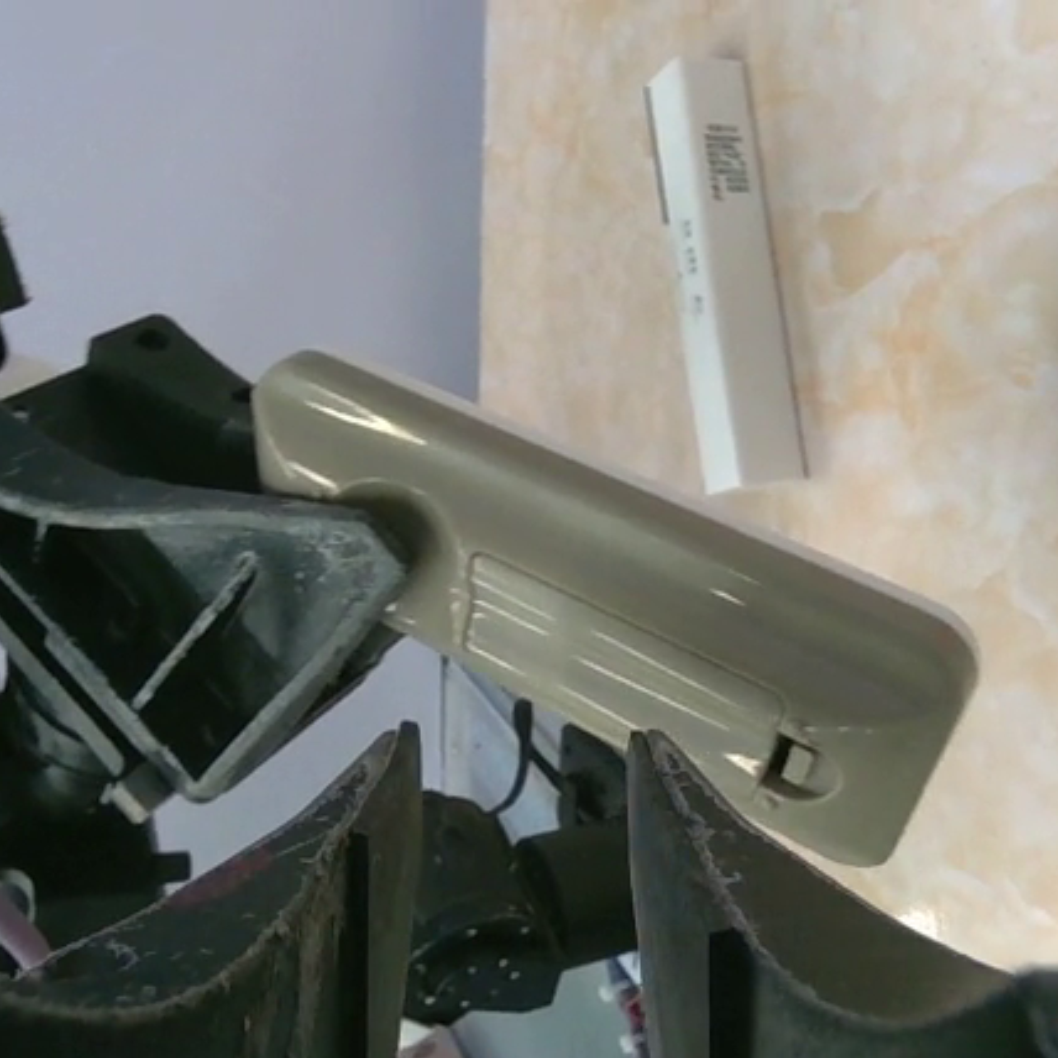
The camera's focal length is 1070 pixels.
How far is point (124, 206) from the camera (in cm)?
58.0
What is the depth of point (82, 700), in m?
0.228
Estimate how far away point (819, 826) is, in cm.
16.5
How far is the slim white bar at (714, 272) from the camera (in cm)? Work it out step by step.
Physical size: about 3.4 cm
Edges: (679, 278), (774, 264)
Size in the image = sqrt((774 - 679)^2 + (278 - 264)^2) = 96 px
Depth = focal length * physical size / size in the image = 1070 * 3.4 / 96 = 37.9 cm
